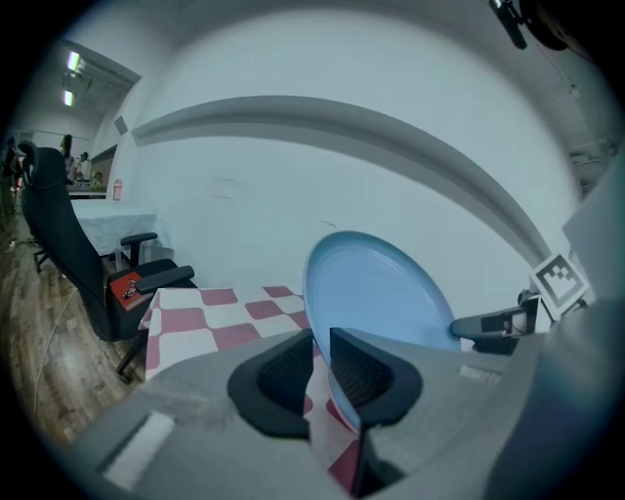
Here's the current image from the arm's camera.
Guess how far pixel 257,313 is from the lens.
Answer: 12.2 in.
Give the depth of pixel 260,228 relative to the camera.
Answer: 28.0 in.
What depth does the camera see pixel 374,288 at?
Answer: 7.2 in.
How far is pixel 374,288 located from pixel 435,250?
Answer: 26.4 in.
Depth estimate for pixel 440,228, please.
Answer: 23.3 in.
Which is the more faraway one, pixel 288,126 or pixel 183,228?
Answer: Pixel 183,228.
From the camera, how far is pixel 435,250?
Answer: 24.1 in.
